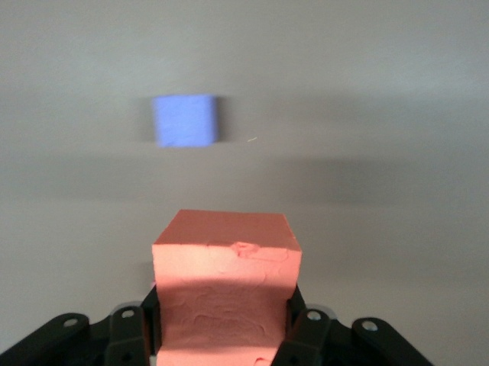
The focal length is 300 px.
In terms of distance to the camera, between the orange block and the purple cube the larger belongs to the purple cube.
